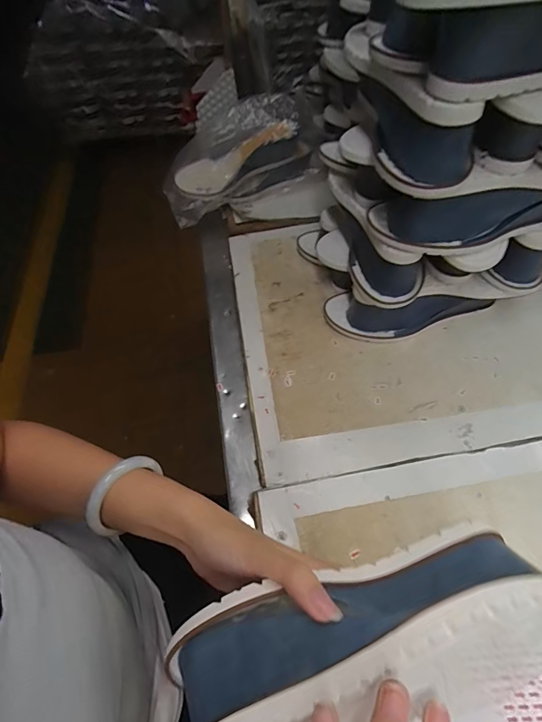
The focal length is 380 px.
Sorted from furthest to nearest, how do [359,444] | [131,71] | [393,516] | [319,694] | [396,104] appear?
1. [131,71]
2. [359,444]
3. [393,516]
4. [396,104]
5. [319,694]

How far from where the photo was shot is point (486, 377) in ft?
1.53

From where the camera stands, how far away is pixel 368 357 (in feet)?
1.60

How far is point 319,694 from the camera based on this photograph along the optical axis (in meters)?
0.18

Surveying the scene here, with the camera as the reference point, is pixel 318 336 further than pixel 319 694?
Yes

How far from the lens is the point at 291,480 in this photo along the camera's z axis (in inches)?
16.01

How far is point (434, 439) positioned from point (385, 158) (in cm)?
29.7

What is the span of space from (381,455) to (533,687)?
0.21m

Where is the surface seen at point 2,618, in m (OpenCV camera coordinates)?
(-0.126, 0.121, 0.177)

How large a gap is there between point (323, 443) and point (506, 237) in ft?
0.97

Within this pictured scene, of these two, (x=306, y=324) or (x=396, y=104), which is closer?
(x=396, y=104)

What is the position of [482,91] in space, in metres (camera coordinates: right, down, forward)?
(0.155, -0.198, 0.276)

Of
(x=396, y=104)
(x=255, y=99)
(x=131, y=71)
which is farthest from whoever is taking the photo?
(x=131, y=71)

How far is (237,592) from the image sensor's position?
0.23 m

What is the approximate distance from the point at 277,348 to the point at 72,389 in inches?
60.62

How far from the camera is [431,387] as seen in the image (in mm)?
460

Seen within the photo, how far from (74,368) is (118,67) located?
1.63m

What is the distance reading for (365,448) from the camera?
42.0 centimetres

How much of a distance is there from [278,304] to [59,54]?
2188mm

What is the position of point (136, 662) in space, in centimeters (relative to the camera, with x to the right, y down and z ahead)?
(-10.7, 24.1, 30.1)

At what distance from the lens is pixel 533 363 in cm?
47.2

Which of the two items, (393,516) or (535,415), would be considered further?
(535,415)

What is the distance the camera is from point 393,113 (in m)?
0.34
